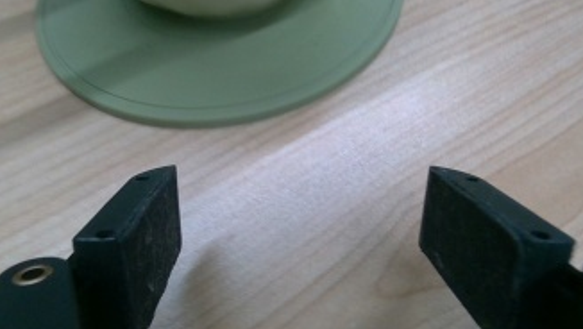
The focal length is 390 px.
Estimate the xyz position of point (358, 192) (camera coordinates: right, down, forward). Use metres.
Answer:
(0.020, 0.009, 0.122)

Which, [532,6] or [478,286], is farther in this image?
[532,6]

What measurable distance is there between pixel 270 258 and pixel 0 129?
0.362 ft

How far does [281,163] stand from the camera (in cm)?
12.7

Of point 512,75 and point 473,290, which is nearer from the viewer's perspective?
point 473,290

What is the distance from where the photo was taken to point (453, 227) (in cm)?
8.4

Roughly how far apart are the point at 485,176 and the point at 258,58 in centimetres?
8.7

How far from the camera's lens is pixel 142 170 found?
12.5 centimetres

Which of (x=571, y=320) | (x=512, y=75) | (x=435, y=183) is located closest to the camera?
(x=571, y=320)

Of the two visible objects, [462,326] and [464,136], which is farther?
[464,136]

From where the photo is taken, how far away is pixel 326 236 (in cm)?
11.4

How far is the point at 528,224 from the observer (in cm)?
6.9

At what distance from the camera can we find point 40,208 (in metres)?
0.118

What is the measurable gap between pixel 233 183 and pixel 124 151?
0.041m

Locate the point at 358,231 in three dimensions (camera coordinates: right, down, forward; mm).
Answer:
(19, 20, 115)

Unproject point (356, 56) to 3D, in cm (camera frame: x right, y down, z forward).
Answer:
(2.4, -4.0, 14.6)

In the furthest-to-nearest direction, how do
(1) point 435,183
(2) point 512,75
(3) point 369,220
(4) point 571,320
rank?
(2) point 512,75 > (3) point 369,220 > (1) point 435,183 > (4) point 571,320

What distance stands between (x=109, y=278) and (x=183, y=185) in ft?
0.201

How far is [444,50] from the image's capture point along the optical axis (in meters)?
0.152

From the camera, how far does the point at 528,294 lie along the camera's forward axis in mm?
67

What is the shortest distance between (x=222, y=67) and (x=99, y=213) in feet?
0.284

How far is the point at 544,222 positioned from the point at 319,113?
0.263ft

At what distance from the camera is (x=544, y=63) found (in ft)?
0.487
